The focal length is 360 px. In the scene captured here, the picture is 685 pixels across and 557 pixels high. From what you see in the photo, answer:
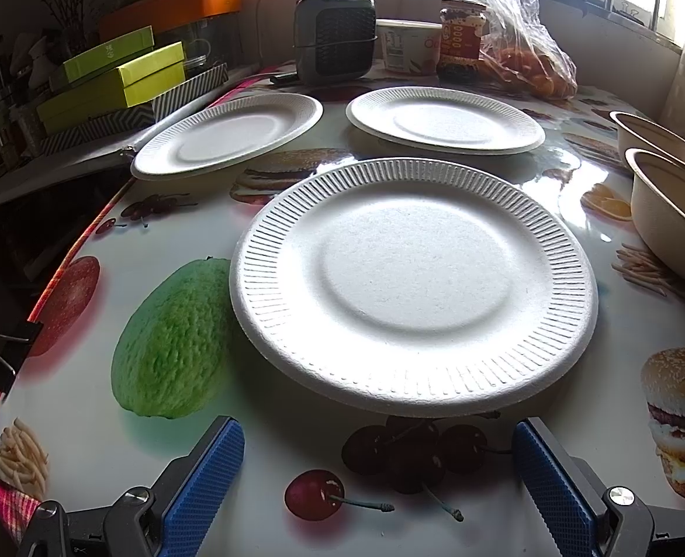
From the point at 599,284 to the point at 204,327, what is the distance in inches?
7.83

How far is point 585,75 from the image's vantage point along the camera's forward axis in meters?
0.587

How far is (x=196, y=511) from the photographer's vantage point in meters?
0.071

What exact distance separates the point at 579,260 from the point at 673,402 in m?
0.086

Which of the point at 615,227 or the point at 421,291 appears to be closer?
the point at 421,291

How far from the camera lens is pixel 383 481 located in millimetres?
101

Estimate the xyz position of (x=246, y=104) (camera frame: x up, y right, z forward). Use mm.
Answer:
(189, -105, 346)

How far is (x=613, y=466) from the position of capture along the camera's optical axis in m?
0.090

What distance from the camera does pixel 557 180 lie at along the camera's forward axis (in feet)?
0.771

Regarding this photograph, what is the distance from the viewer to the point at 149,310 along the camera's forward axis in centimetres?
16.4

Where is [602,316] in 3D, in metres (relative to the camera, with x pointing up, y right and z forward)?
(-0.015, 0.126, 0.141)

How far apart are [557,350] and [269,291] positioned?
121mm

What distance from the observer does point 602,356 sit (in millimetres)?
125

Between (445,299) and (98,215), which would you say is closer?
(445,299)

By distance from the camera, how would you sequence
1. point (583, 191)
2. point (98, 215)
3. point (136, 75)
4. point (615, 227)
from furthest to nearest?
point (136, 75)
point (98, 215)
point (583, 191)
point (615, 227)

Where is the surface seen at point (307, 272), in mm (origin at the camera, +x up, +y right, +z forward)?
(3, -17, 170)

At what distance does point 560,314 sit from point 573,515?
96 millimetres

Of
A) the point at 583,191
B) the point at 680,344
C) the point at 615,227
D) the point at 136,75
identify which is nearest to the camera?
the point at 680,344

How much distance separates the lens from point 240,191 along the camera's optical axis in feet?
0.777

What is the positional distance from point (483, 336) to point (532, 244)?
0.230 ft

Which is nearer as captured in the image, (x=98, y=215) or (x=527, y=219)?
(x=527, y=219)

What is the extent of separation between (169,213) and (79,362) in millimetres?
120

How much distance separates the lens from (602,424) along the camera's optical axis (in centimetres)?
10.3
